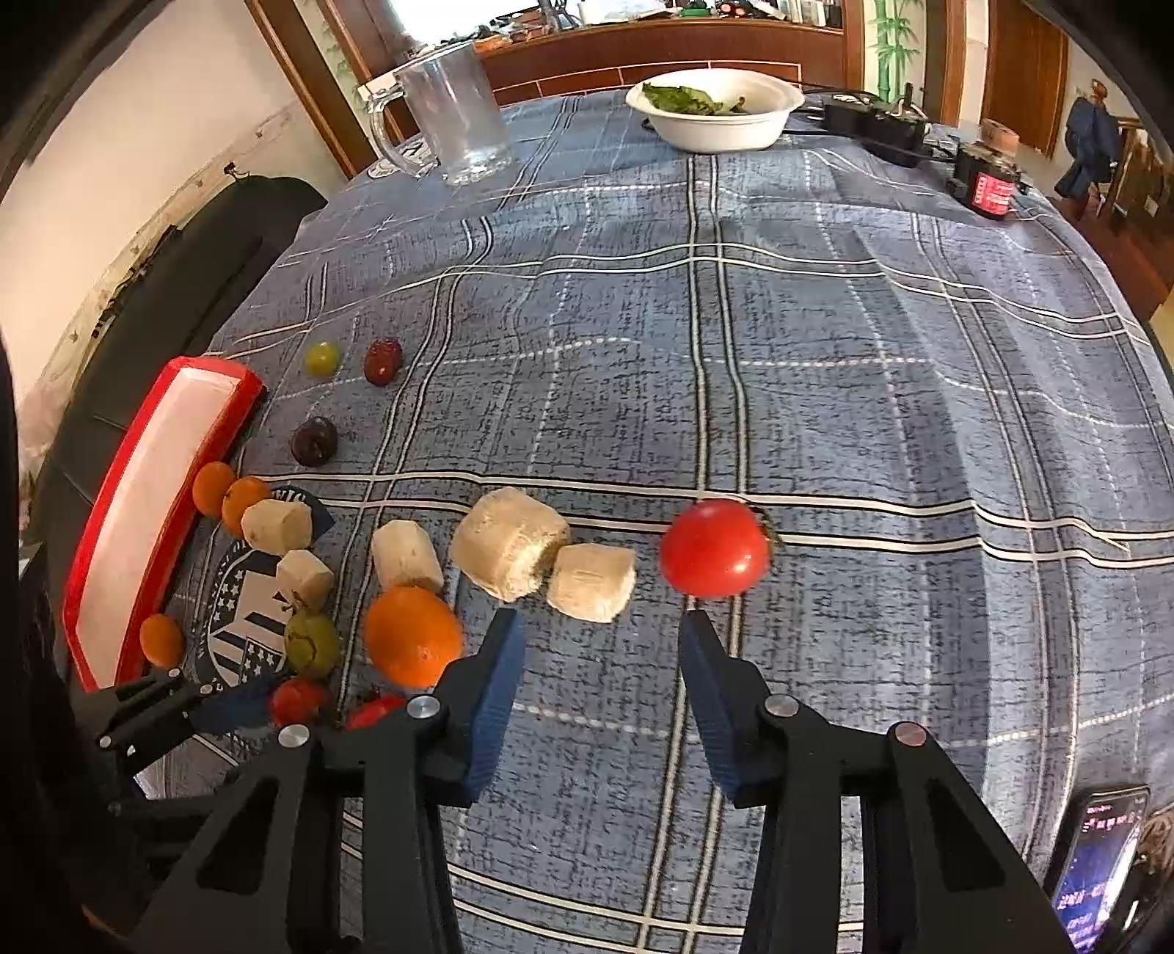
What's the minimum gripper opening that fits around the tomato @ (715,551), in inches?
1.4
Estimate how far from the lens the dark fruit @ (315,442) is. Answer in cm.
20.4
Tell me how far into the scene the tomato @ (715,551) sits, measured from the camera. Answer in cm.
13.1
